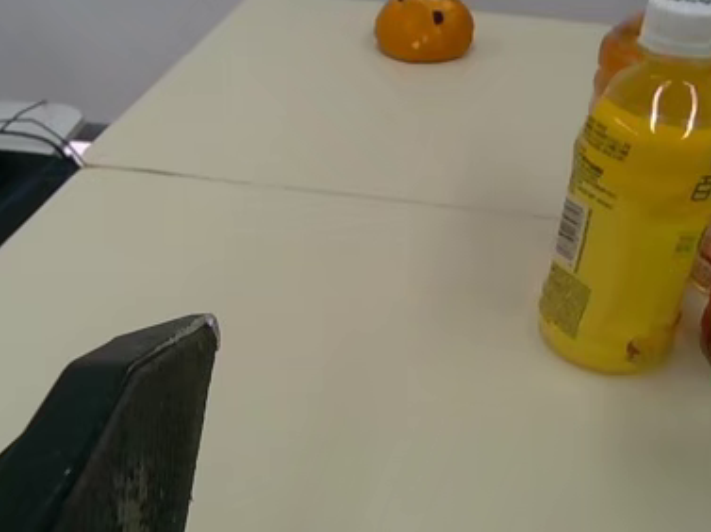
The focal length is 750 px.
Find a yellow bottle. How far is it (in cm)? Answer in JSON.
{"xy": [657, 148], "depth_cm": 26.7}
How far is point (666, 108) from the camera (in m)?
0.266
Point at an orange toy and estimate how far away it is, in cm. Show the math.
Location: (417, 29)
Opposite edges: (376, 27), (472, 27)
Size in the image = 472 - 376 = 96 px
Real size ~ 8.1 cm
Distance = focal length * real size / size in the image = 750 * 8.1 / 96 = 63.3 cm
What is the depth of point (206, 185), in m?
0.443
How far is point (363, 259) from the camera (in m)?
0.389
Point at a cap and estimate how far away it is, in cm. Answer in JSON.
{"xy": [685, 25], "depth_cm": 25.9}
